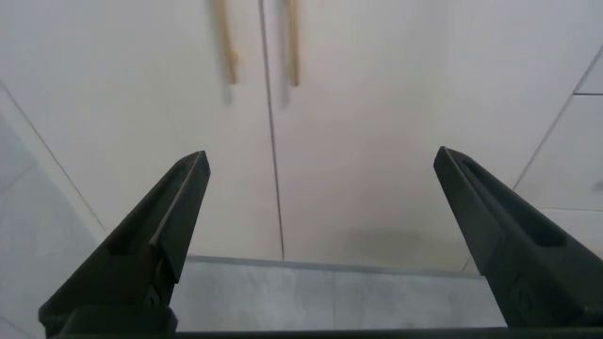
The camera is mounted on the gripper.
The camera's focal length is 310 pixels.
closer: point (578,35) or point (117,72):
Point (578,35)
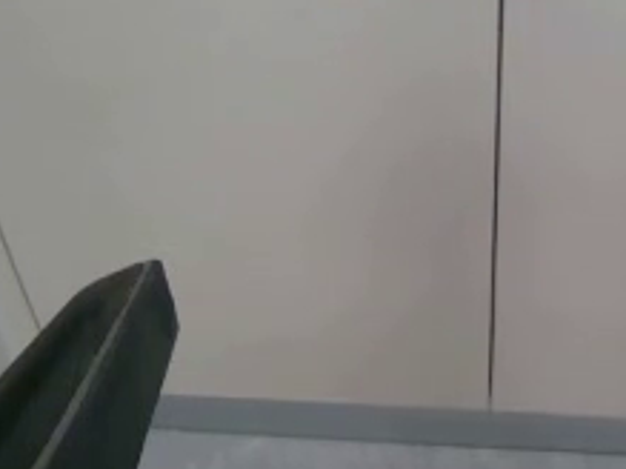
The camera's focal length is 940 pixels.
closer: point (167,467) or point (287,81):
Point (287,81)
